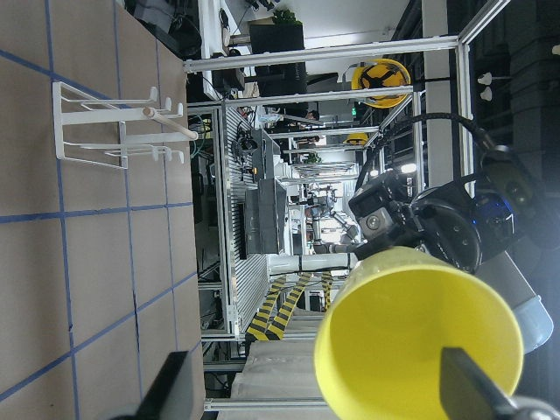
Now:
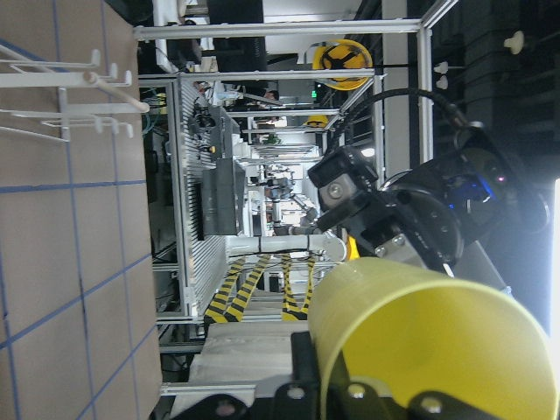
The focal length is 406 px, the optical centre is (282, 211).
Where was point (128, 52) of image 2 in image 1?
[178, 85]
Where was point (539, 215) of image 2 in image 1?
moved
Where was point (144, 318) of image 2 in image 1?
[190, 334]
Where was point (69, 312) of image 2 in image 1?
[124, 326]
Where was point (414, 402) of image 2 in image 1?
on the gripper
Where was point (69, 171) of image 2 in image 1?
[127, 195]
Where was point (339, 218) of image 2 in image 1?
moved
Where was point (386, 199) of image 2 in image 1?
moved
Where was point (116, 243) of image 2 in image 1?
[166, 262]
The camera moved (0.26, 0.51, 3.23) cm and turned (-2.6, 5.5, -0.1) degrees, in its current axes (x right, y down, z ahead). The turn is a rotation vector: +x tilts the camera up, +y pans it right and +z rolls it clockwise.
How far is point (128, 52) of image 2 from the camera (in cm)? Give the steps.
In image 1: (178, 85)
Lens distortion: small
Corrected for the turn = (178, 85) rotated by (2.6, -5.5, 0.1) degrees = (134, 60)
Shift in y = 60 - 52 = 8 px, too small to triangulate
Depth by eye ≈ 95.0 cm
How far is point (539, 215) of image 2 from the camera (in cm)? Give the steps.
In image 1: it moved, so can't triangulate
Depth by eye ≈ 29.8 cm
